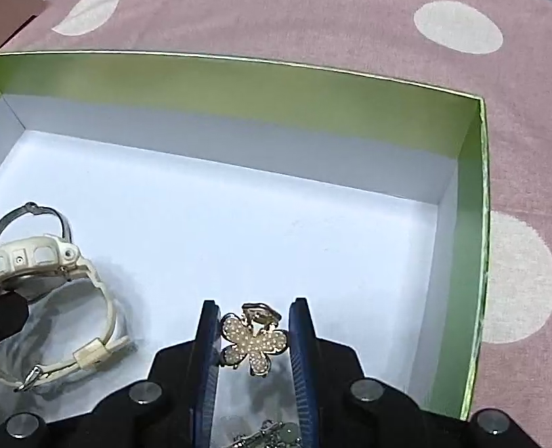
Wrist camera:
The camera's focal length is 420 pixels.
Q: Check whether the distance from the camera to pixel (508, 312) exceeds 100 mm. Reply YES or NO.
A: YES.
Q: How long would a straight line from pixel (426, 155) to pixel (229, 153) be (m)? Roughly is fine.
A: Around 0.10 m.
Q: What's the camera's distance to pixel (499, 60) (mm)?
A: Around 251 mm.
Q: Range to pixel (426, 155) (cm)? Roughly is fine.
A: Around 17 cm.
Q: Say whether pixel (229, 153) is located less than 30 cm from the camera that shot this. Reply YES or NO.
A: YES.
